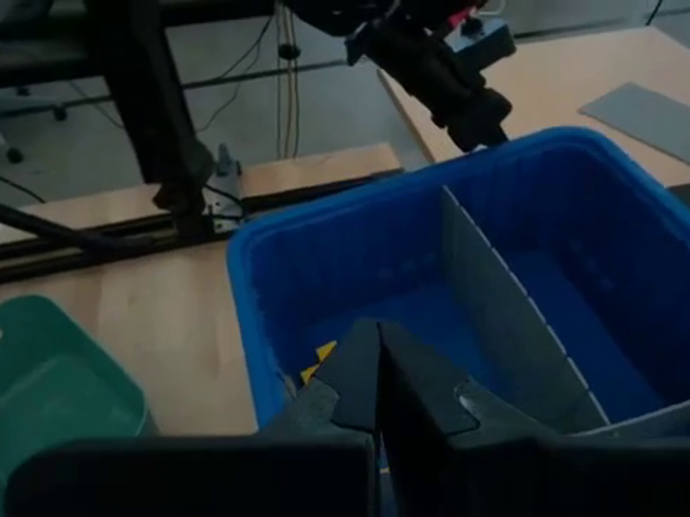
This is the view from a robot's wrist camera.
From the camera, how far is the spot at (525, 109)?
Roughly 970 mm.

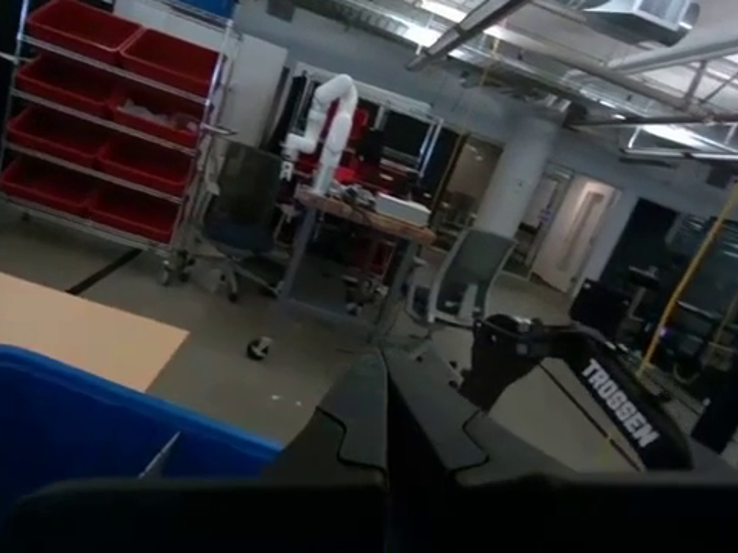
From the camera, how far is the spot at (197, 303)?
Roughly 3294 mm.

